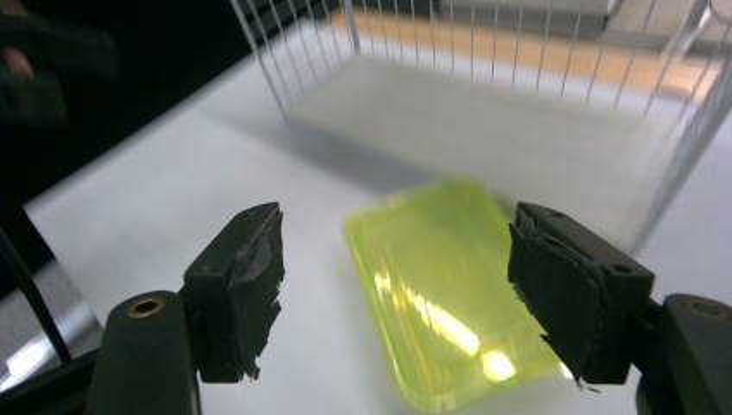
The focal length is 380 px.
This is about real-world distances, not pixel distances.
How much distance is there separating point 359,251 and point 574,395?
0.163m

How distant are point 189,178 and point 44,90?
26.5cm

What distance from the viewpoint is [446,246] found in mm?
265

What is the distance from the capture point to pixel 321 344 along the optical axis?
28.5 centimetres

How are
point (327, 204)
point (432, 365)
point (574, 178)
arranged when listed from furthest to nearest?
point (327, 204)
point (574, 178)
point (432, 365)

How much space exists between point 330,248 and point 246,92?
0.321m

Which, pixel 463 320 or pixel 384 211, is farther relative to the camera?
pixel 384 211

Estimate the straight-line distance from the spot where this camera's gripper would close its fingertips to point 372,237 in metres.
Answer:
0.168

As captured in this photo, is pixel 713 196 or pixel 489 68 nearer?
pixel 713 196

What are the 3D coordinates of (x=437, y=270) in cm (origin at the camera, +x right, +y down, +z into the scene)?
(4.9, 4.3, 25.4)

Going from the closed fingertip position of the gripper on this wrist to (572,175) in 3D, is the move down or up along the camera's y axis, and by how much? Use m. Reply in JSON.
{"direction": "up", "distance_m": 0.033}

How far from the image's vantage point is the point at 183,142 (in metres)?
0.497

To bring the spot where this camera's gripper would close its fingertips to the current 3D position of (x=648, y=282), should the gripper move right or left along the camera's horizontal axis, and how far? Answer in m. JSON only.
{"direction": "right", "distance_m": 0.040}

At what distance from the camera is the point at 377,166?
393 millimetres

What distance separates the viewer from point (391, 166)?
1.276ft

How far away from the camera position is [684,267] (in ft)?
0.863

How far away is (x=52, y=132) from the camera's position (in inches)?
37.76

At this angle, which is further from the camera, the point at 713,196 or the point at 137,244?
the point at 137,244

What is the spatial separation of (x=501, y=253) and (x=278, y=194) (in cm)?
23.8

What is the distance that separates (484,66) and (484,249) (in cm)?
28.2

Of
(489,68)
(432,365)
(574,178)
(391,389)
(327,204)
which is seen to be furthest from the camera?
(489,68)

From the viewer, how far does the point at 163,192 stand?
43.8cm

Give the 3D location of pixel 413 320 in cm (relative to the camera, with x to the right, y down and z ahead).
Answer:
(3.0, 7.1, 23.4)

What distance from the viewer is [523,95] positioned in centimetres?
39.6

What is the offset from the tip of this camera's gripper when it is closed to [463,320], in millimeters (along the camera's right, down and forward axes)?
(51, 63, 117)

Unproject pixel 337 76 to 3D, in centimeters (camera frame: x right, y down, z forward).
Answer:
(-3.7, -17.3, 49.8)

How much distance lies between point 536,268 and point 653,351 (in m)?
0.025
